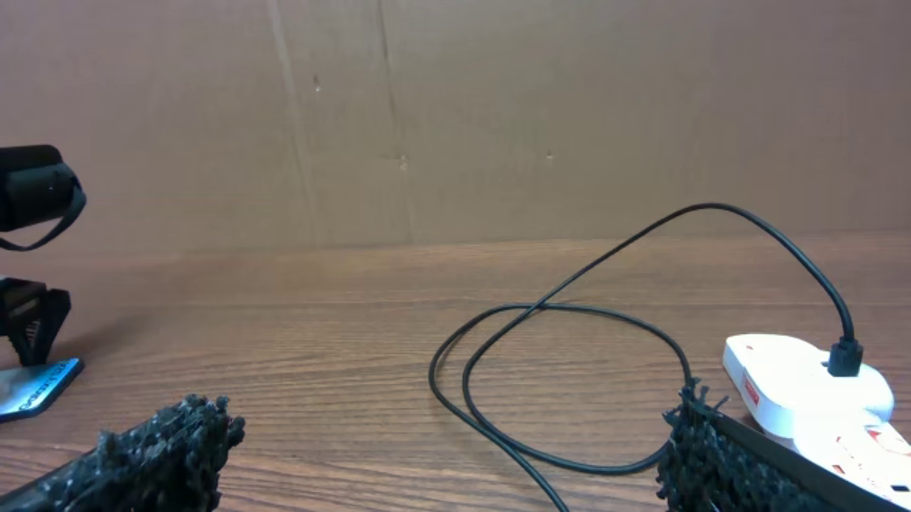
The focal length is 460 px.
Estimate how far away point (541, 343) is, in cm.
42.5
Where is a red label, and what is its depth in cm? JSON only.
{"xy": [748, 383], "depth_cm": 29.7}
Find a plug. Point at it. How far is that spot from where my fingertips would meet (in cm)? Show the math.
Where the fingertips would meet: pixel (450, 423), depth ≈ 9.5 cm
Plug: pixel (846, 354), depth ≈ 26.5 cm
Ahead = object depth - fingertip depth = 26.5 - 9.5 = 17.0 cm
Right of the fingertips ≈ 22.9 cm
Down from the fingertips ≈ 2.3 cm
Total distance = √(ahead² + right² + down²) = √(17.0² + 22.9² + 2.3²) = 28.6 cm
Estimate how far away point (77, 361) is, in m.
0.46
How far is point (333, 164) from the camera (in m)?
0.64
